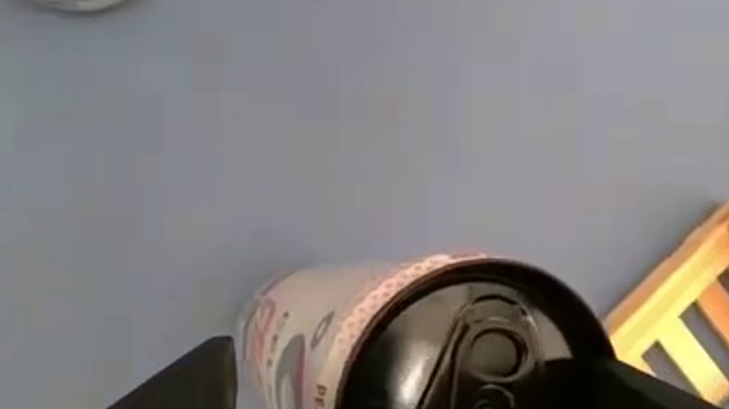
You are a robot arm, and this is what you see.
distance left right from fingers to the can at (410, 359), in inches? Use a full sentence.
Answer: Compared with the fingertips, the can at (410, 359) sits off to the side by 0.2 inches left.
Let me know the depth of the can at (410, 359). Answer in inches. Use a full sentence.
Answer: The scene depth at the can at (410, 359) is 4.1 inches.
